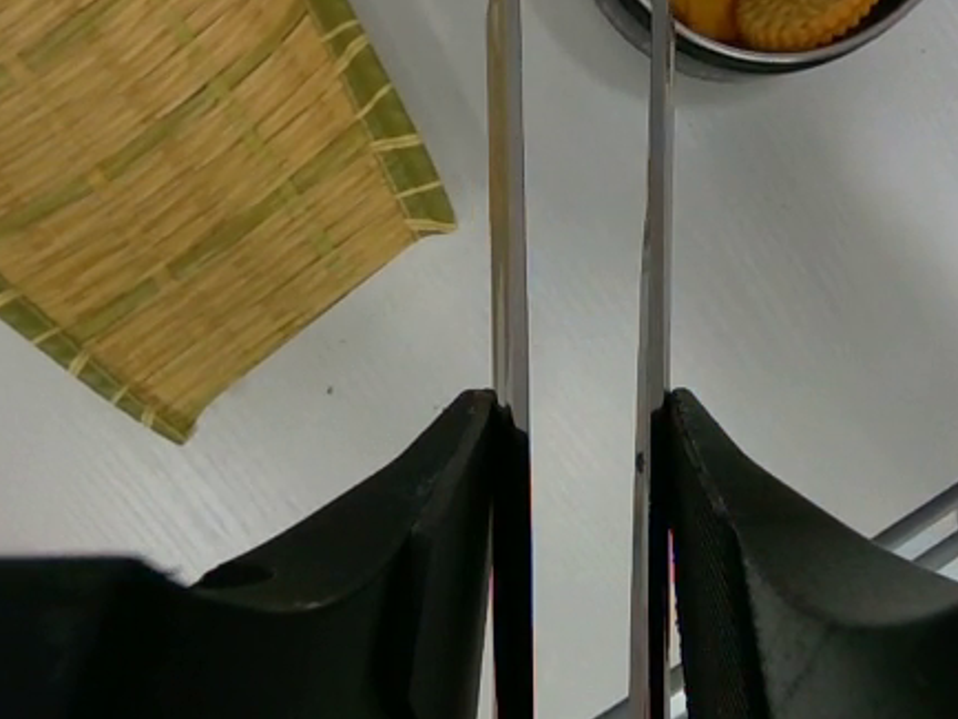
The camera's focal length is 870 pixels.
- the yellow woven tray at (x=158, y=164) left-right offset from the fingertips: Left by 146 millimeters
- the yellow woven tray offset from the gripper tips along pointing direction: 146 millimeters
